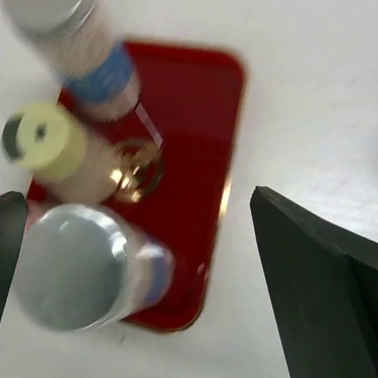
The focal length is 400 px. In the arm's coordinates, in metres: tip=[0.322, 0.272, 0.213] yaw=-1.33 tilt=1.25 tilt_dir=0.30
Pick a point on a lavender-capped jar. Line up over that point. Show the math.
Lavender-capped jar: at (73, 270)
Spot straight below the gripper: (192, 254)
Gap right in the image ≈ -0.036 m
Gap up in the image ≈ -0.023 m
Image right, in the arm's axes = (cos(yaw), sin(yaw)) = (cos(-1.33), sin(-1.33)) = (0.238, -0.971)
Image up, in the arm's axes = (-sin(yaw), cos(yaw)) = (0.971, 0.238)
Move = gap right · image right + gap up · image up = -0.036 · (0.238, -0.971) + (-0.023) · (0.971, 0.238) = (-0.031, 0.029) m
Target = tip + move = (0.322, 0.272) + (-0.031, 0.029) = (0.291, 0.301) m
Distance to move = √((-0.031)² + 0.029²) = 0.042 m
Lined up before moving (within 0.02 m)? 0.042 ≥ 0.02, so no
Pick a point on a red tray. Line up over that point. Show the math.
Red tray: at (203, 125)
Spot straight below the gripper: (192, 254)
Gap right in the image ≈ 0.016 m
Gap up in the image ≈ 0.109 m
Image right, in the arm's axes = (cos(yaw), sin(yaw)) = (cos(-1.33), sin(-1.33)) = (0.238, -0.971)
Image up, in the arm's axes = (-sin(yaw), cos(yaw)) = (0.971, 0.238)
Move = gap right · image right + gap up · image up = 0.016 · (0.238, -0.971) + 0.109 · (0.971, 0.238) = (0.110, 0.010) m
Target = tip + move = (0.322, 0.272) + (0.110, 0.010) = (0.432, 0.282) m
Distance to move = √(0.110² + 0.010²) = 0.110 m
Lined up before moving (within 0.02 m)? 0.110 ≥ 0.02, so no
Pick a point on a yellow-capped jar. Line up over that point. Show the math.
Yellow-capped jar: at (40, 134)
Spot straight below the gripper: (192, 254)
Gap right in the image ≈ -0.084 m
Gap up in the image ≈ 0.066 m
Image right, in the arm's axes = (cos(yaw), sin(yaw)) = (cos(-1.33), sin(-1.33)) = (0.238, -0.971)
Image up, in the arm's axes = (-sin(yaw), cos(yaw)) = (0.971, 0.238)
Move = gap right · image right + gap up · image up = -0.084 · (0.238, -0.971) + 0.066 · (0.971, 0.238) = (0.044, 0.097) m
Target = tip + move = (0.322, 0.272) + (0.044, 0.097) = (0.366, 0.369) m
Distance to move = √(0.044² + 0.097²) = 0.107 m
Lined up before moving (within 0.02 m)? 0.107 ≥ 0.02, so no
